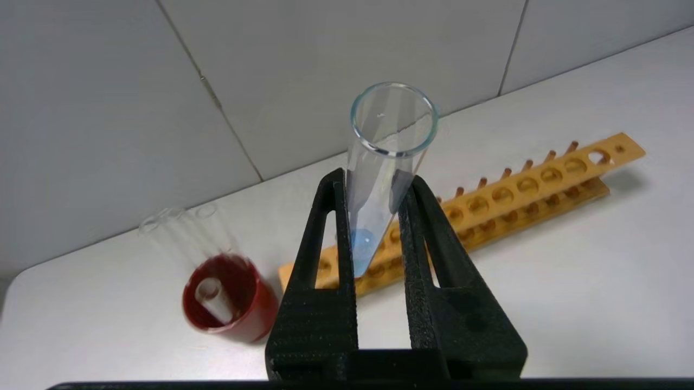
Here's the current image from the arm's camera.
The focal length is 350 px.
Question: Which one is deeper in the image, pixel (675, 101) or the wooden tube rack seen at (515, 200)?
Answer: Pixel (675, 101) is farther.

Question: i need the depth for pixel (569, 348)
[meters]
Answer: About 0.360 m from the camera.

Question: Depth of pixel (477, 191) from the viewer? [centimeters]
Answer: I'd say 37.4 cm.

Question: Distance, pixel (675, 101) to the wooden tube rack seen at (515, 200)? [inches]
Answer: It comes to 14.4 in.

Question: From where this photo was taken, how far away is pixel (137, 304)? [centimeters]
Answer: 46.1 cm or so.

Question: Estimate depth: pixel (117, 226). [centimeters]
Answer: About 51.5 cm from the camera.

